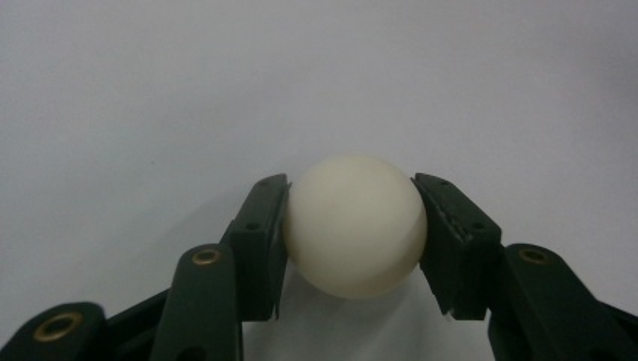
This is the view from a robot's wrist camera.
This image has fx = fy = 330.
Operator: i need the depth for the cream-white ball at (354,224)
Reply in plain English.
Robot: The depth is 0.068m.
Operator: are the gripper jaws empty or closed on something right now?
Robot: They're closed on something, with one jaw against each side of it.
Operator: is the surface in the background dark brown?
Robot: No, the background surface is a plain pale grey-white.
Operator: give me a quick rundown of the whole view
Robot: A dark two-jaw gripper reaches in from the bottom of the frame and has a smooth cream-white ball between its fingertips. Brass-coloured rings show on the finger joints. Behind it is just a plain pale surface with soft shadows and no other objects.
